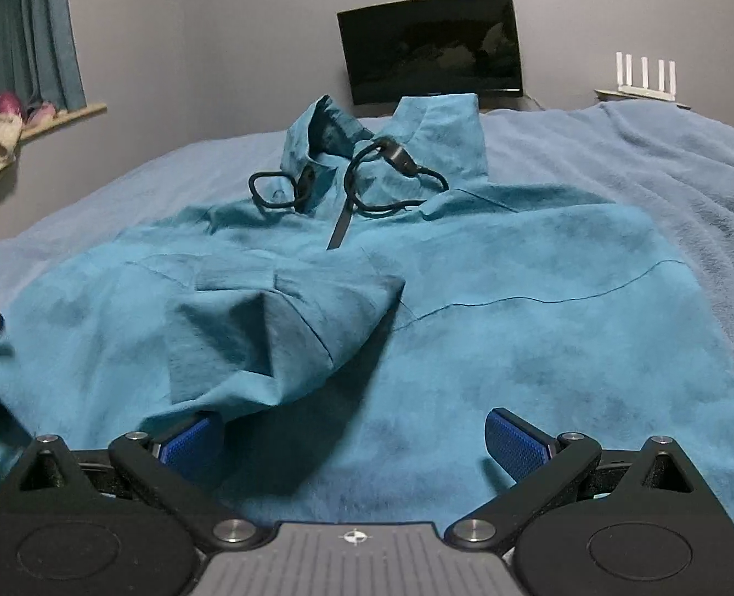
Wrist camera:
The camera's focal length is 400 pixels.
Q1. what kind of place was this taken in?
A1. It looks like a bedroom, with the camera looking across a bed.

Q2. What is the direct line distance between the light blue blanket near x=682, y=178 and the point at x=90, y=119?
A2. 230.7 cm

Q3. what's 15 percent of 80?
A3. 15 percent of 80 is 12.

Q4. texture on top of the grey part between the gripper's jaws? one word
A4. Ribbed

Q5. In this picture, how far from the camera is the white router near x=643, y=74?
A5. 129.6 cm

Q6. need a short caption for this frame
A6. Gripper facing a turquoise jacket

